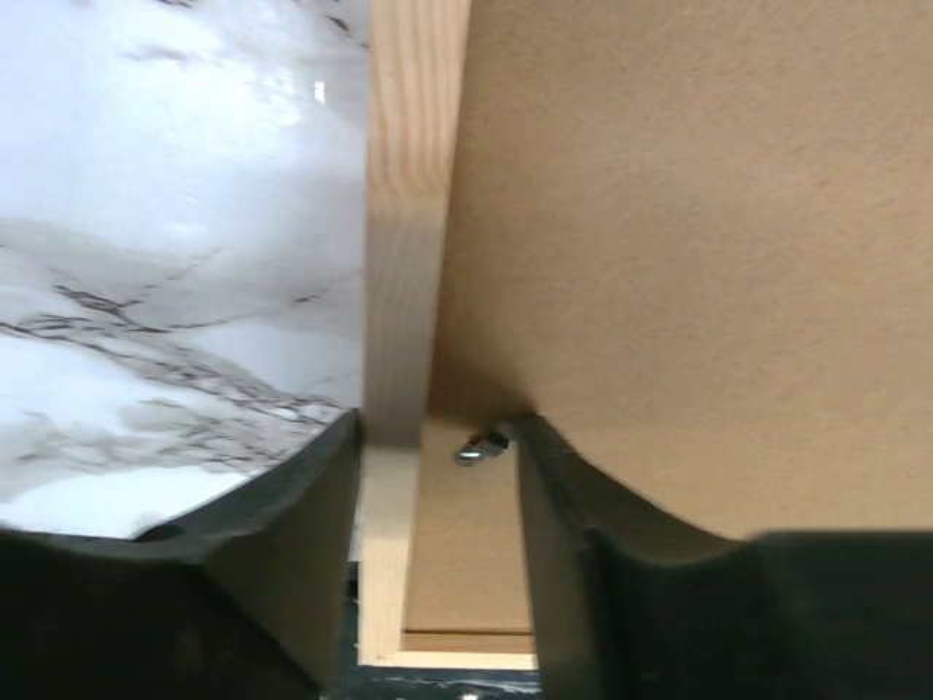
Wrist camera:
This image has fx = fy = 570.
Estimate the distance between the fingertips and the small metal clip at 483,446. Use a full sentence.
Right now, the small metal clip at 483,446 is 1.5 centimeters from the gripper tips.
